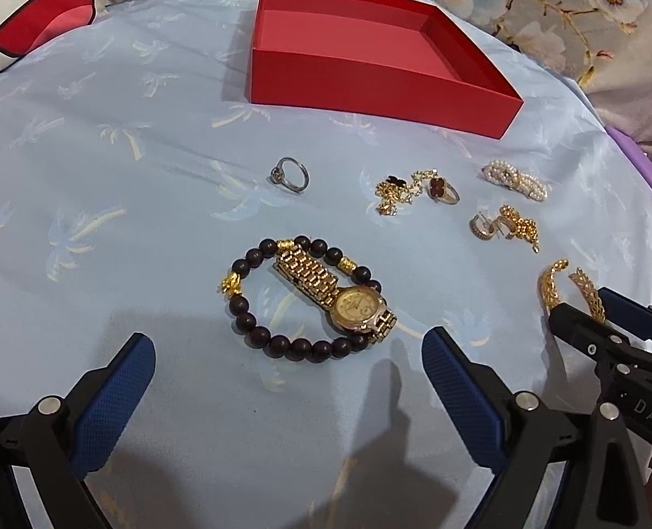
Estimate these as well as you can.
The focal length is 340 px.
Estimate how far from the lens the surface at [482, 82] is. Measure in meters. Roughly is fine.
0.30 meters
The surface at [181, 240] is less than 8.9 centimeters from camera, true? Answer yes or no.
no
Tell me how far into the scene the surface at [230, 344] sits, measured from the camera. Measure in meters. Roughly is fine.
0.12 meters
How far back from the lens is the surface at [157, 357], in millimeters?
114 millimeters
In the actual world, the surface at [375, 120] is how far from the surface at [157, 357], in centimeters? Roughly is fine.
23 centimeters
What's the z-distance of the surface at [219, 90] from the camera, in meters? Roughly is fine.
0.24 meters
